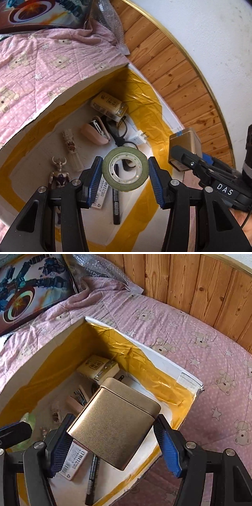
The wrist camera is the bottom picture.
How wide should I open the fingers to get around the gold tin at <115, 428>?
That'd be about 4 centimetres.
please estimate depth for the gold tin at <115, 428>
It's 9 centimetres away.
